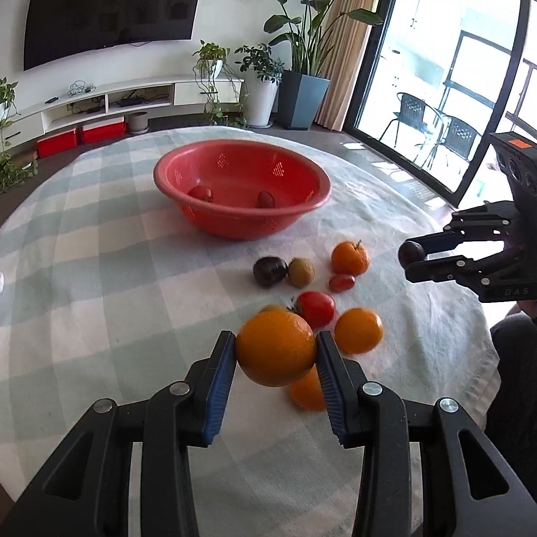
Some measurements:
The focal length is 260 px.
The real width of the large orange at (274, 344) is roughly 35 mm.
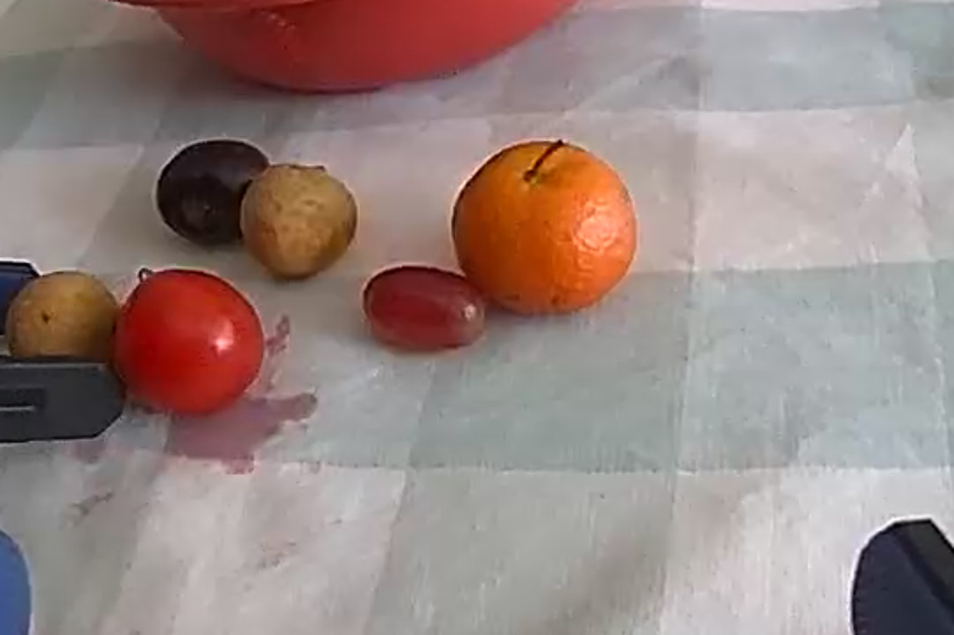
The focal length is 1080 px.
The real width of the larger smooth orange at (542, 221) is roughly 38 mm.
